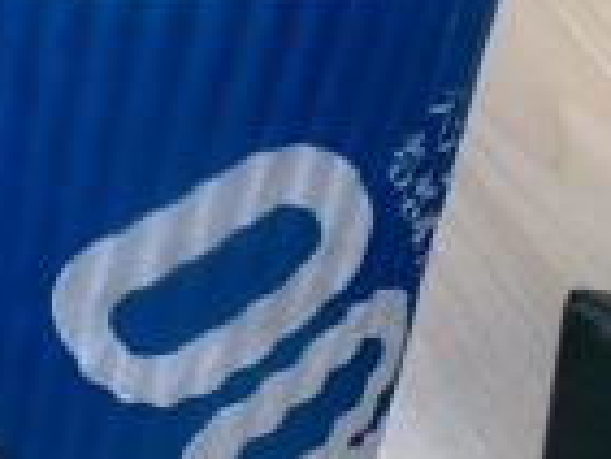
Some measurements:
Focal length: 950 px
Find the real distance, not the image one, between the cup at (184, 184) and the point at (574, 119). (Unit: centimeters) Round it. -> 17 centimeters.
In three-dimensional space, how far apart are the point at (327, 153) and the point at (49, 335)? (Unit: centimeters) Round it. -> 3 centimeters.
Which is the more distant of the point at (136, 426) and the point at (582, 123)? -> The point at (582, 123).
